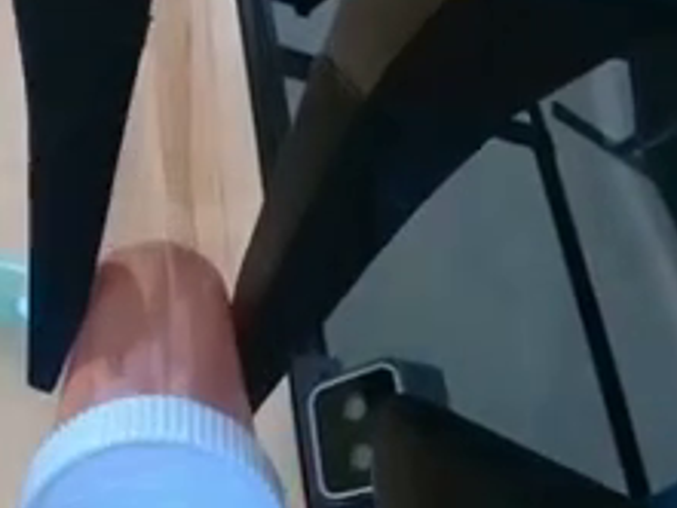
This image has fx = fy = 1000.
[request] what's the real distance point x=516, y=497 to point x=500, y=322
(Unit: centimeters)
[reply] 183.5 centimeters
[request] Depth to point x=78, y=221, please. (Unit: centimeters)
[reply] 12.3 centimeters
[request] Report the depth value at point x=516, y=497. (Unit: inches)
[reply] 3.3 inches
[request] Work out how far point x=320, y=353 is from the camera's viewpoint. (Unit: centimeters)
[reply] 40.9 centimeters
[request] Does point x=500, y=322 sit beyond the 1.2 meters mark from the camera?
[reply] yes
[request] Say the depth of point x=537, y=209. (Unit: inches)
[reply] 83.3 inches
